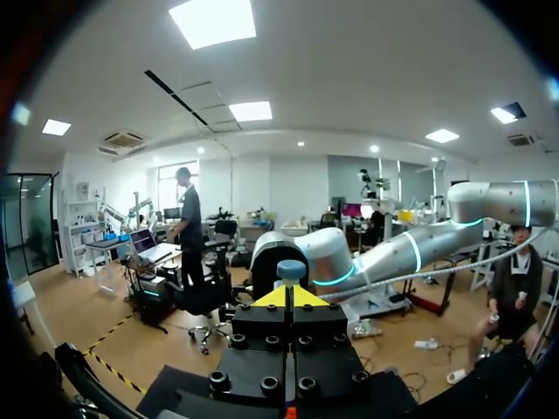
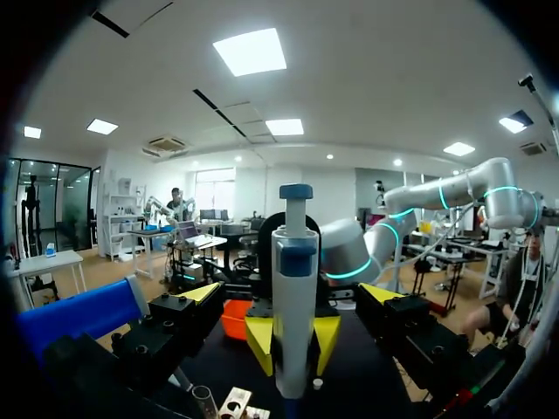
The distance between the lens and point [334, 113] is 245 cm.
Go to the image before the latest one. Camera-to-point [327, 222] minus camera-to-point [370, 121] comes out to 175 cm.
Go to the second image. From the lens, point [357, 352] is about 41 cm away.
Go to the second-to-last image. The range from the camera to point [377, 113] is 241 cm.
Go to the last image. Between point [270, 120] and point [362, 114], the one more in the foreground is point [362, 114].
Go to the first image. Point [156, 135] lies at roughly 266 cm from the camera.
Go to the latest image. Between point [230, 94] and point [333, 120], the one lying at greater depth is point [333, 120].
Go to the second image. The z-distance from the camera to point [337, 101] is 209 cm.
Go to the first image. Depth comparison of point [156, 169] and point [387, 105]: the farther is point [156, 169].
